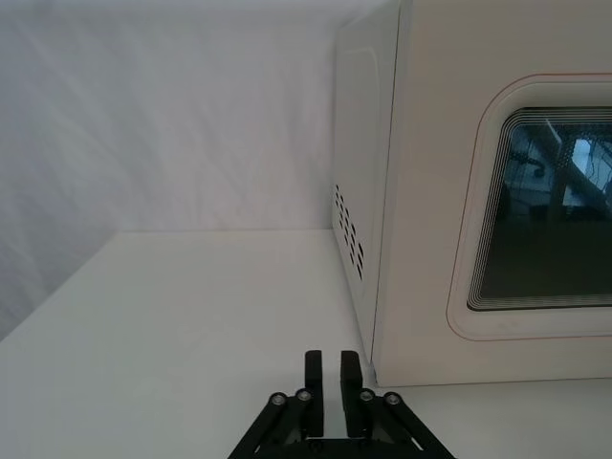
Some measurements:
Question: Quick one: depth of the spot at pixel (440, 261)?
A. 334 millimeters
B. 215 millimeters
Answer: B

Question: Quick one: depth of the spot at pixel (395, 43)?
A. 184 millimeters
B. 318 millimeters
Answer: A

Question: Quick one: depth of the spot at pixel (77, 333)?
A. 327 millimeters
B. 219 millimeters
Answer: A

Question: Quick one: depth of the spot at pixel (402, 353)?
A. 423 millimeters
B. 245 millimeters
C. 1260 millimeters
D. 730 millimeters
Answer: B

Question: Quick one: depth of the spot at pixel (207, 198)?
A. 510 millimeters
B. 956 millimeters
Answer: A

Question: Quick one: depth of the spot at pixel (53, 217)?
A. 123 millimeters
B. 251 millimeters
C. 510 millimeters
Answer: C

